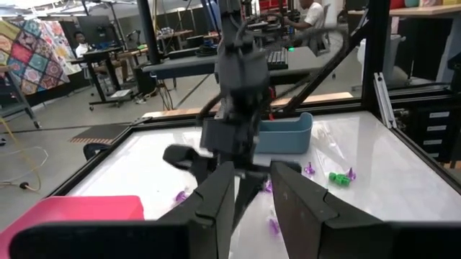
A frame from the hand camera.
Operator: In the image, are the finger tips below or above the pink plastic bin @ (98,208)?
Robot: above
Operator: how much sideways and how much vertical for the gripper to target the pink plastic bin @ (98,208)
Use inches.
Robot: left: 8.9 inches, down: 7.3 inches
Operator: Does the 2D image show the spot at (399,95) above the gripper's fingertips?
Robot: yes
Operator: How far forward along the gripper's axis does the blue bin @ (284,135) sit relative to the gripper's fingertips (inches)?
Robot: around 14.0 inches
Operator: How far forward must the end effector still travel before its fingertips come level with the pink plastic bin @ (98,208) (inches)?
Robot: around 8.2 inches
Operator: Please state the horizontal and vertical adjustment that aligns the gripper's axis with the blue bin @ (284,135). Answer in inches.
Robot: right: 3.8 inches, down: 4.6 inches
